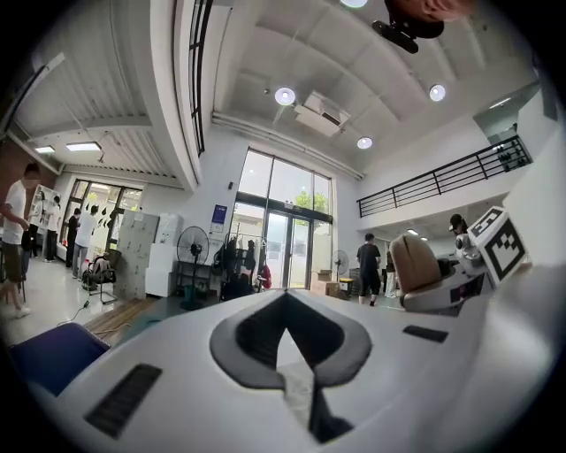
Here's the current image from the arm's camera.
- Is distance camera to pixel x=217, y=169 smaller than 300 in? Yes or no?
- Yes.
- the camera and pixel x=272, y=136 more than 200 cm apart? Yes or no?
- Yes.
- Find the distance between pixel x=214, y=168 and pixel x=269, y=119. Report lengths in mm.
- approx 2586 mm
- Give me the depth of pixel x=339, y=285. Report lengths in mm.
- Depth: 3368 mm.
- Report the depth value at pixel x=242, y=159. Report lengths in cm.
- It's about 346.9 cm away.
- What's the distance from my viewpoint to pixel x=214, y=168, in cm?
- The depth is 308.1 cm.
